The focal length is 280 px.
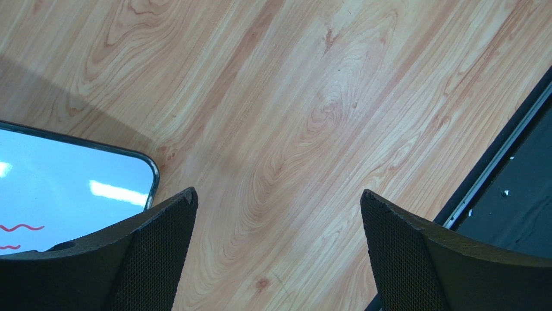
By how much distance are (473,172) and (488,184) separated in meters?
0.023

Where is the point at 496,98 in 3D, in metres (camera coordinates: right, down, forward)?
(0.226, -0.063, 0.289)

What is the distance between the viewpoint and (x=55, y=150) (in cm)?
21.4

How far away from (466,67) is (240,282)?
32.8cm

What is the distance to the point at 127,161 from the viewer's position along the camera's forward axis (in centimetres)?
24.5

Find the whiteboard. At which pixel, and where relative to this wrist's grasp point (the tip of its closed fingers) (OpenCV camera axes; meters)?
[65, 188], offset (-0.172, 0.005, 0.074)

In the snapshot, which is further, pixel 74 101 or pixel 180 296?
pixel 180 296

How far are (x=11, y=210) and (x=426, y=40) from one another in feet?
1.273

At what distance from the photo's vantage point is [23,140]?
202mm

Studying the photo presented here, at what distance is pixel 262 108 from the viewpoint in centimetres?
28.0

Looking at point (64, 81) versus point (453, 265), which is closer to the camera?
point (453, 265)

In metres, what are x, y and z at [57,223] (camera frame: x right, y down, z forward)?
(-0.181, 0.053, 0.226)

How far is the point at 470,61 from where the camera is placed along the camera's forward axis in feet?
0.927

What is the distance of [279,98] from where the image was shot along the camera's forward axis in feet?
0.917

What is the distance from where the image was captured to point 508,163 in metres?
0.299

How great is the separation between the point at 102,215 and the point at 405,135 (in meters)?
0.300

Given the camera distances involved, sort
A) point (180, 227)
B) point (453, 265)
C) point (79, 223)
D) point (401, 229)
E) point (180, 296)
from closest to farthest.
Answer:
1. point (453, 265)
2. point (401, 229)
3. point (180, 227)
4. point (79, 223)
5. point (180, 296)

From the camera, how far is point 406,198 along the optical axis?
0.301 metres
